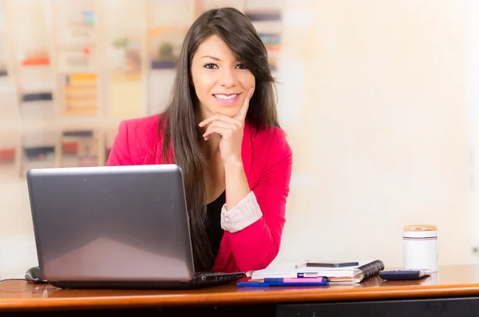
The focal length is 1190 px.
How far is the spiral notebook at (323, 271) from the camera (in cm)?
270.9
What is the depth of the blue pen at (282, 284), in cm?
264.6
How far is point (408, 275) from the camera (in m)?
2.718
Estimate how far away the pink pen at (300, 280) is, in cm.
264.9
